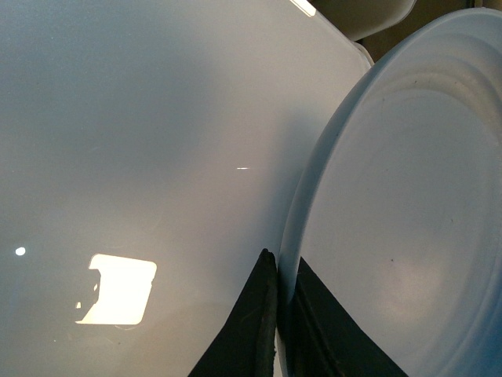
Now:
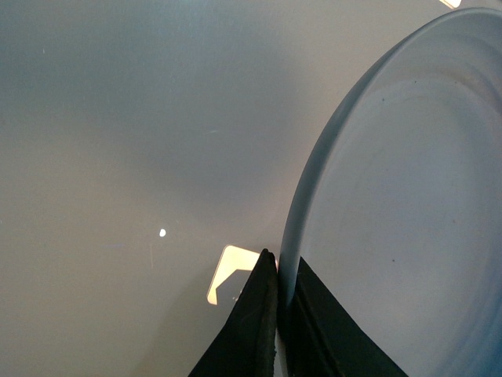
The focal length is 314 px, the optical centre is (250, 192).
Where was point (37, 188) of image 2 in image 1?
out of view
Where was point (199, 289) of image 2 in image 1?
out of view
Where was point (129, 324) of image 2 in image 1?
out of view
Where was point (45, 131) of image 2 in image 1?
out of view
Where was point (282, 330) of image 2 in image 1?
on the gripper
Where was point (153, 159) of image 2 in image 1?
out of view
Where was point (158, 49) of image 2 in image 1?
out of view
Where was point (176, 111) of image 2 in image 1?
out of view
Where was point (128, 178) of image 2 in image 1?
out of view
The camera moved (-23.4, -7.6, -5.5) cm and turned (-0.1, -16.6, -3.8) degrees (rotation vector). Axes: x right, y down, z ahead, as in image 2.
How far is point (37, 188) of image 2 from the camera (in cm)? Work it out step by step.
Same point in image 1: out of view, so can't triangulate
Depth ≈ 26.4 cm
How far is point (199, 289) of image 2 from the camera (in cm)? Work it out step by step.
Same point in image 1: out of view, so can't triangulate
Depth ≈ 31.0 cm
